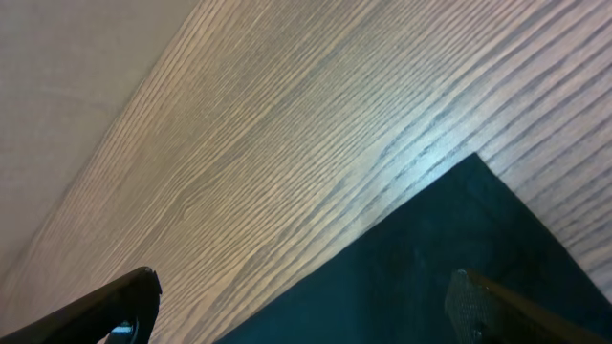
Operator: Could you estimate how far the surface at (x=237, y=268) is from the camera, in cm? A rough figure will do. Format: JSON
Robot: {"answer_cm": 28}
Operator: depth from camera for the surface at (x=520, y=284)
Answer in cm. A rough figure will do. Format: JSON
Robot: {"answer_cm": 18}
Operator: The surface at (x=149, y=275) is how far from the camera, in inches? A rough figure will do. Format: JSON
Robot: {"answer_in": 4}
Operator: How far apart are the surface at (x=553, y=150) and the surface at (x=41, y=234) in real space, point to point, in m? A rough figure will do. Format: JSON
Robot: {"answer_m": 0.62}
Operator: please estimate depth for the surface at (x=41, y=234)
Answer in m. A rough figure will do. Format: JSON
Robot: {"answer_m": 0.46}
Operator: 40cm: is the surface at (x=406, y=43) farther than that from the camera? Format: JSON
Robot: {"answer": false}
